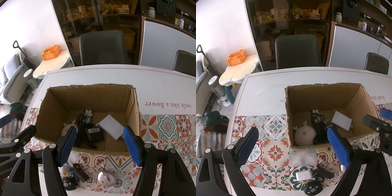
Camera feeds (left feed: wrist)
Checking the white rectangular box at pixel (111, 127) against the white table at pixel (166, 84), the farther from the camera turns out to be the white table.
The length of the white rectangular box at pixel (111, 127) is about eight centimetres.
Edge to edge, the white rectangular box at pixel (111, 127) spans five centimetres.
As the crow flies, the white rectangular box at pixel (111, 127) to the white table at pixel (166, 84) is thirty-six centimetres.
